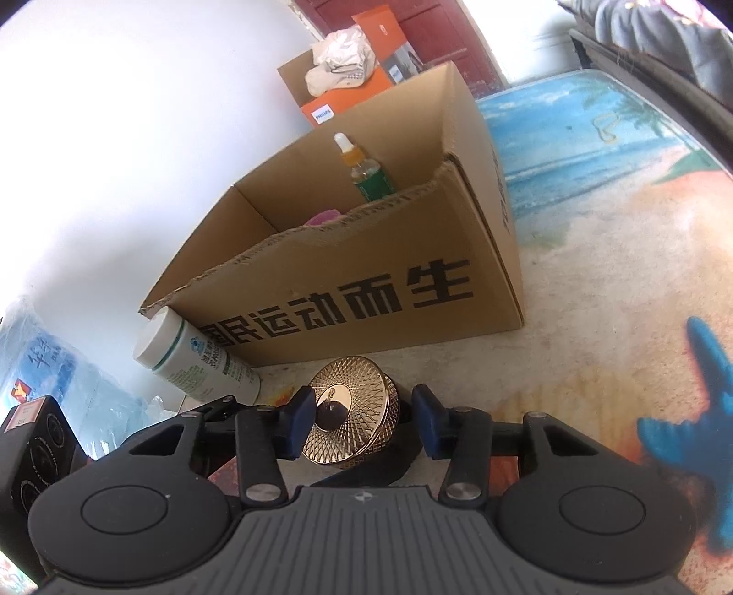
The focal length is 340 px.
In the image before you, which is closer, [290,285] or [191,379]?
[290,285]

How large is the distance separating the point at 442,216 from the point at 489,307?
0.199ft

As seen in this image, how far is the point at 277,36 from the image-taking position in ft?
3.986

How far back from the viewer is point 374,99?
26.8 cm

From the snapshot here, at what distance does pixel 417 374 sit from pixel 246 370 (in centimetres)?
14.7

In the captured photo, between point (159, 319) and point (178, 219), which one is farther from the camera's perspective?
point (178, 219)

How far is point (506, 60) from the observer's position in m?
1.314

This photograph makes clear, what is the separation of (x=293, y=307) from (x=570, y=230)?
7.25 inches

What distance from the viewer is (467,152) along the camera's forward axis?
13.7 cm

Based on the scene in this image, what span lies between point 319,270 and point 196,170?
3.220 ft

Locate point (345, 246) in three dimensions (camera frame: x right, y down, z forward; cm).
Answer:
(-0.8, -2.9, 14.8)

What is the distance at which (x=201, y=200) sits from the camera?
0.913m

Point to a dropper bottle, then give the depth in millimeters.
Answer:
[364, 170], 296 millimeters

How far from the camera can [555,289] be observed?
17.5 cm

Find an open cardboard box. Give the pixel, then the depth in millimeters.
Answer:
[367,293], 173 millimeters

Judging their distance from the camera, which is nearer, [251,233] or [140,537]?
[140,537]

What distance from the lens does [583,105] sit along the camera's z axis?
26.6cm

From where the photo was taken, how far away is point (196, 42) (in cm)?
86.9

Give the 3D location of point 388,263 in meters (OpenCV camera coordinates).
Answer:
(0.011, -0.022, 0.151)
